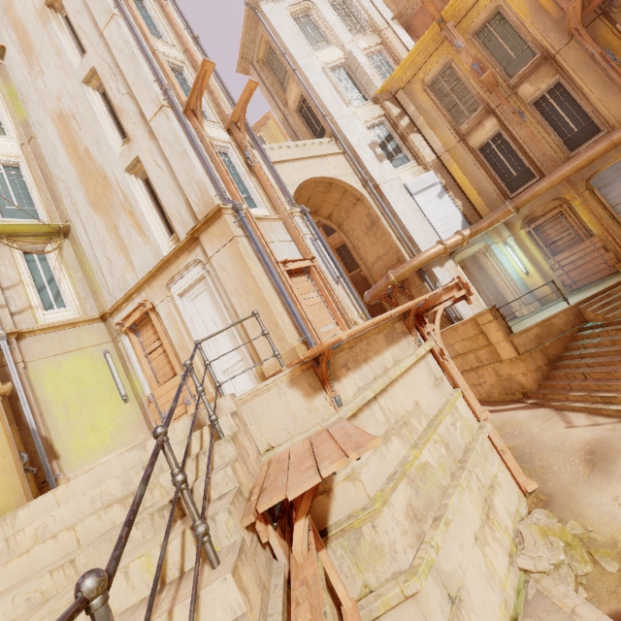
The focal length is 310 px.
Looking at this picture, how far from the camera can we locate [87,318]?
32.0ft

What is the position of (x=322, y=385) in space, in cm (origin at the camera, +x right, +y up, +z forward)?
(19, -117, 482)

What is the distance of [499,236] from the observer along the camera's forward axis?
13328 millimetres

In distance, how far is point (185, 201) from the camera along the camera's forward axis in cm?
898

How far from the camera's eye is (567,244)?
40.3 ft

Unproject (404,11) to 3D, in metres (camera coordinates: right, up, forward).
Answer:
(4.77, 15.26, 15.83)

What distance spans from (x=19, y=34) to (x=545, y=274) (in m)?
22.8

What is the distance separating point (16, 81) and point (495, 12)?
62.9 feet

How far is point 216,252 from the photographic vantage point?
27.1ft

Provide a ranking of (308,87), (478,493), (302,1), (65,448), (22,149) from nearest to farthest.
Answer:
(478,493) → (65,448) → (22,149) → (308,87) → (302,1)

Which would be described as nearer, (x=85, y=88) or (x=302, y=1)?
(x=85, y=88)

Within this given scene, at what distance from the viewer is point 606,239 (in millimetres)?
11406

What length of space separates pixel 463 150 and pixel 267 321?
12.4 m

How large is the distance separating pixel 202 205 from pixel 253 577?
8388mm

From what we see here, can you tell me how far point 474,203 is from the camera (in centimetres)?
1375

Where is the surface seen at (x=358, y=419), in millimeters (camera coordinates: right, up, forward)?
(767, -1743, 4957)

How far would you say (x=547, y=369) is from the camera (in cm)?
1025

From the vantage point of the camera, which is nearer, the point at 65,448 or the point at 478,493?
the point at 478,493

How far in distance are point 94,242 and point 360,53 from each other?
601 inches

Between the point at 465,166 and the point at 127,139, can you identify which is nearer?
the point at 127,139

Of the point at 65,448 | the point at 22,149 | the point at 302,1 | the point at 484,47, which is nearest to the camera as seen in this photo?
the point at 65,448

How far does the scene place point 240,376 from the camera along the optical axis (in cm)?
848

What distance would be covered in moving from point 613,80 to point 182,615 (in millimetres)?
16880
